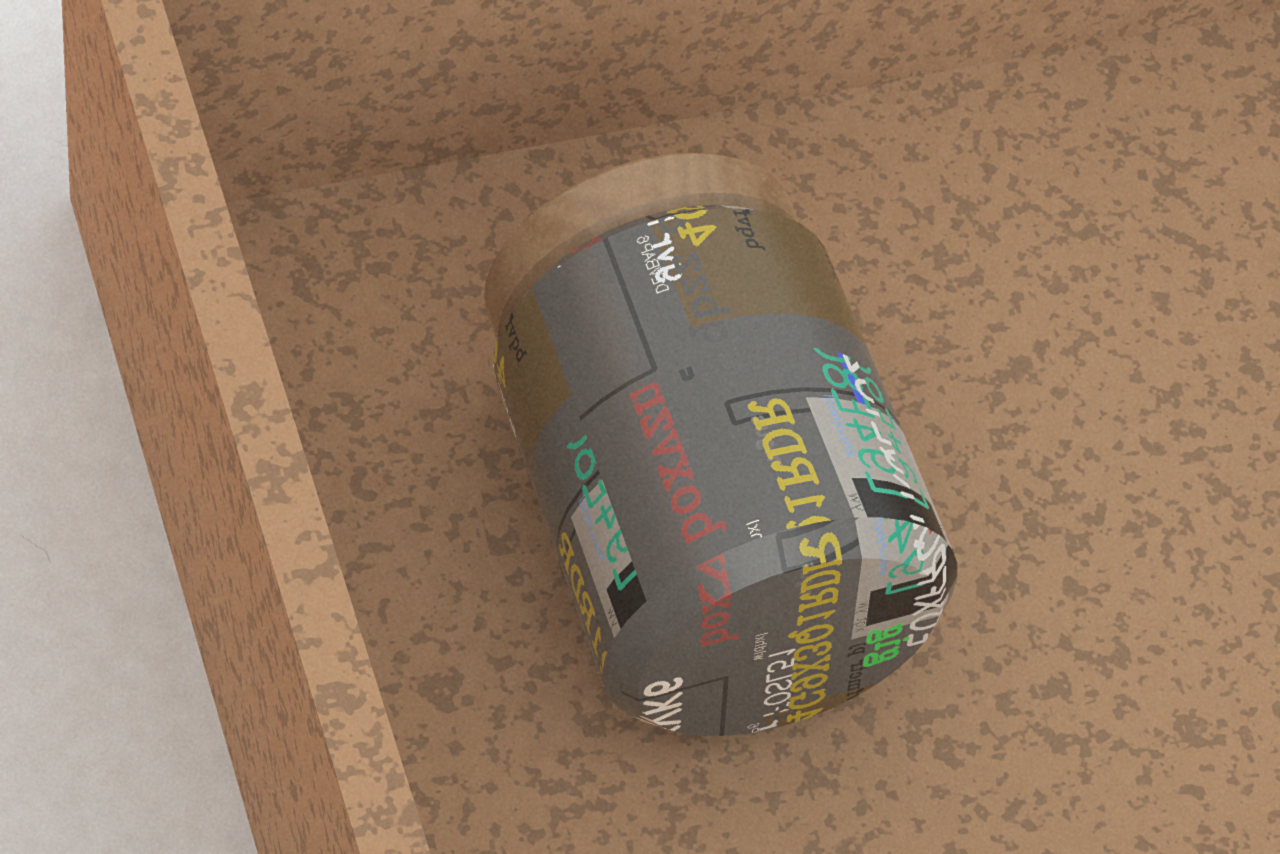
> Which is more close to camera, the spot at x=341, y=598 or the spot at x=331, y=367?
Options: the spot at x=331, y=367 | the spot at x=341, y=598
the spot at x=341, y=598
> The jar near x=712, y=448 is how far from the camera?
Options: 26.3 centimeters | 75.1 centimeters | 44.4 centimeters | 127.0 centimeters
75.1 centimeters
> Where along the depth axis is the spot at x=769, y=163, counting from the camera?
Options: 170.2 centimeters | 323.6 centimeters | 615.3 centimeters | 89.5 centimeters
89.5 centimeters
